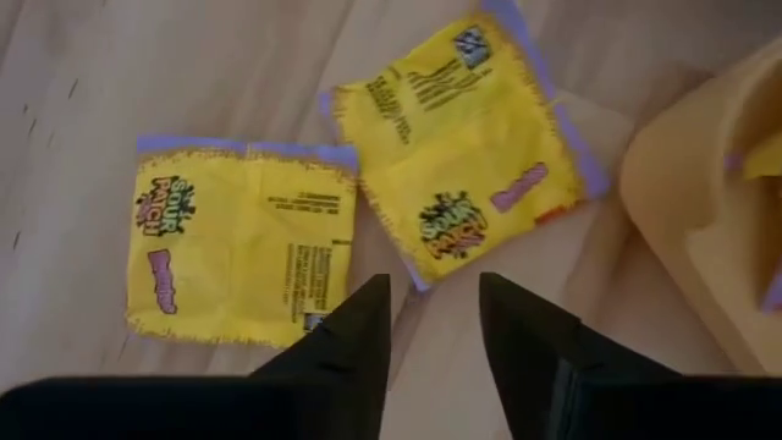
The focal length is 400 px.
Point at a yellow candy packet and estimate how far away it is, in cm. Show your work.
Location: (242, 227)
Edges: (130, 235), (350, 249)
Apparent span = √((350 − 130)² + (249 − 235)²) = 220 px
True span ≈ 7.9 cm
Depth = focal length × true span ÷ apparent span = 400 × 7.9 ÷ 220 = 14.4 cm
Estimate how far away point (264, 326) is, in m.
0.140
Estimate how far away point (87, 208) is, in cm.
14.9
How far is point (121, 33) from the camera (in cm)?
14.6
